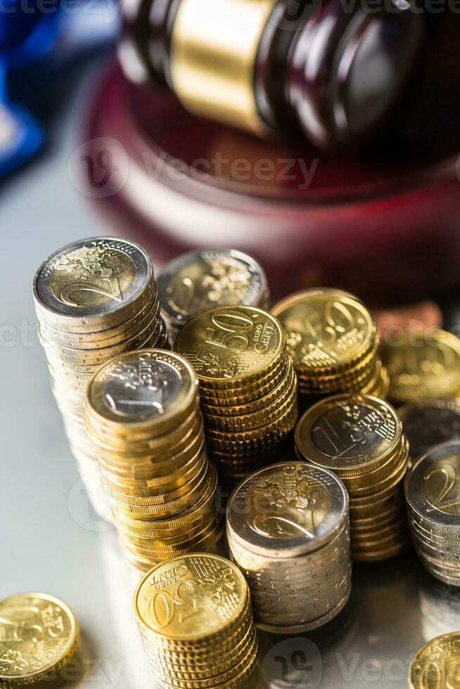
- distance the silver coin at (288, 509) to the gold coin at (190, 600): 28 mm.
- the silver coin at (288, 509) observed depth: 310 mm.
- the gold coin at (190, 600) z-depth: 307 mm.
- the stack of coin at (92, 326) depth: 311 mm.
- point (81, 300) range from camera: 315 mm.
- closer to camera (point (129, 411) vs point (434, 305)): Point (129, 411).
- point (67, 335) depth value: 314 mm.
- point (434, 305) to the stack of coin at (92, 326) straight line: 127 mm.
